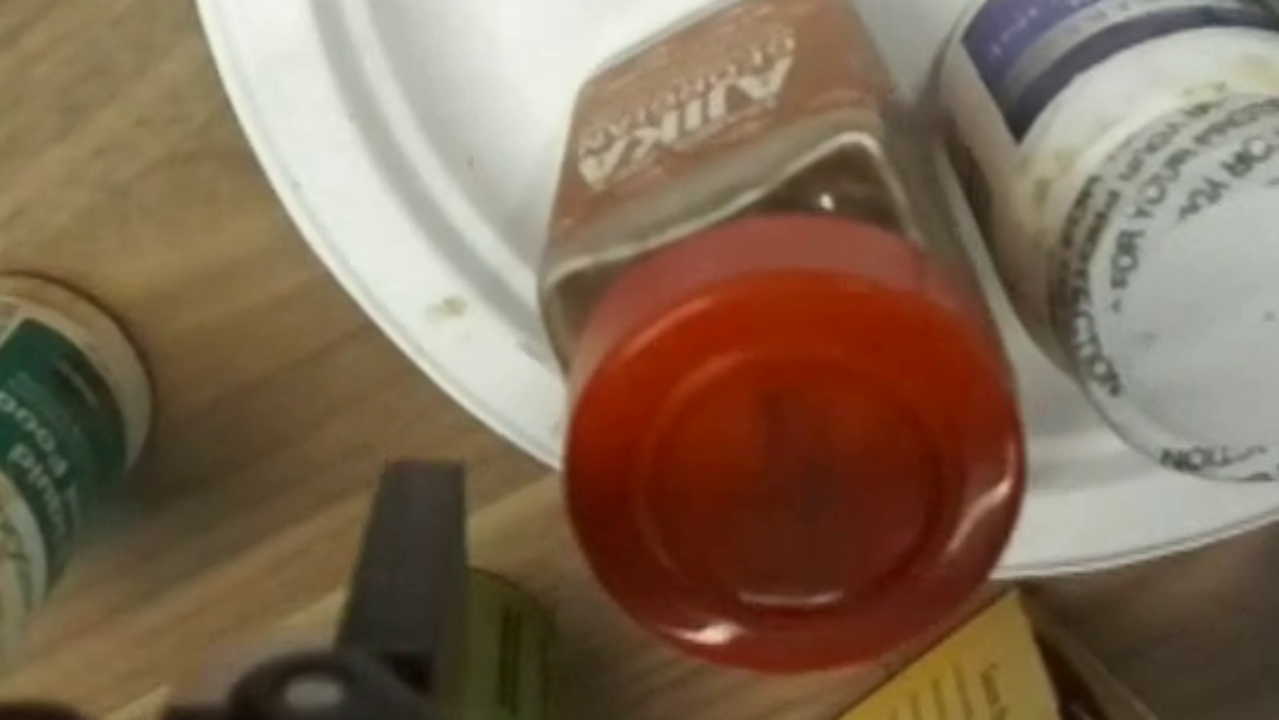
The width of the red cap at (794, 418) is 1.6 inches.
